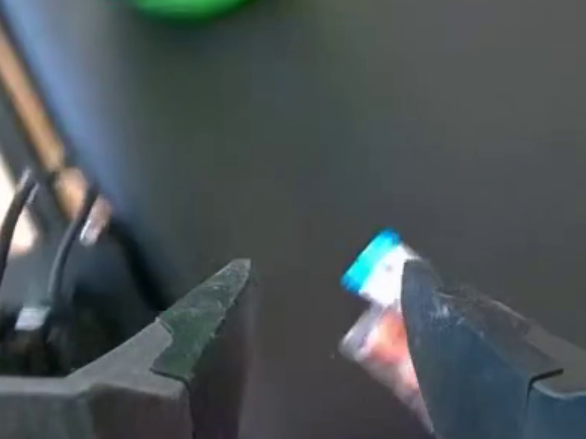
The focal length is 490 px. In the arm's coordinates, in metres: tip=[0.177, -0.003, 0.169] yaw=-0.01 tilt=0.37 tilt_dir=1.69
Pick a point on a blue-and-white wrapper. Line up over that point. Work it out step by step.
Blue-and-white wrapper: pixel (374, 263)
Where the gripper would land: (324, 236)
Gap right in the image ≈ 0.029 m
Gap up in the image ≈ -0.016 m
Image right, in the arm's axes = (cos(yaw), sin(yaw)) = (cos(-0.01), sin(-0.01)) = (1.000, -0.010)
Image up, in the arm's axes = (-sin(yaw), cos(yaw)) = (0.010, 1.000)
Move = gap right × image right + gap up × image up = 0.029 × (1.000, -0.010) + (-0.016) × (0.010, 1.000) = (0.029, -0.016) m
Goal = tip + move = (0.177, -0.003) + (0.029, -0.016) = (0.206, -0.019) m
Length of the move = √(0.029² + (-0.016)²) = 0.033 m
Lined up already (within 0.02 m)? 0.033 ≥ 0.02, so no
